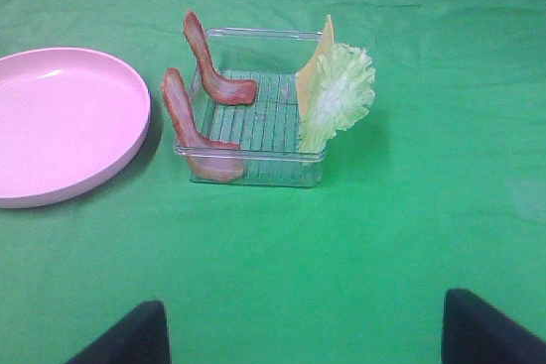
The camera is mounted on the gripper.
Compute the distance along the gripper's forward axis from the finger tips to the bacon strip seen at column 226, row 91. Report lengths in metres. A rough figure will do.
0.44

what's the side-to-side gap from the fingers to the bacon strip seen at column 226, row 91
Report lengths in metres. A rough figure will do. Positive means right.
-0.07

